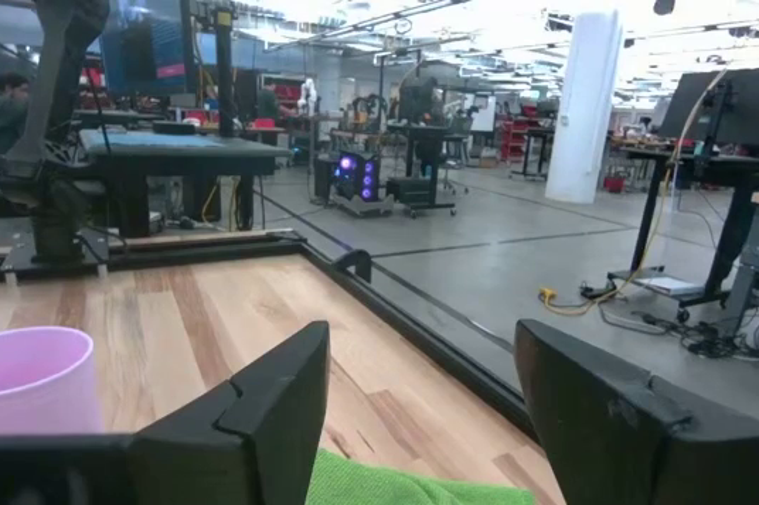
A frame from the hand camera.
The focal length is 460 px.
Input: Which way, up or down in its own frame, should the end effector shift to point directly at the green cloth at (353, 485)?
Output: down
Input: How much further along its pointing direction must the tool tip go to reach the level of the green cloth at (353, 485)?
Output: 98 mm
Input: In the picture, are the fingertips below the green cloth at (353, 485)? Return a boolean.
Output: false
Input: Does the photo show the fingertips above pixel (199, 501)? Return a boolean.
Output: true
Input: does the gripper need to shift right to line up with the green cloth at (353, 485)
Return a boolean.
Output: false
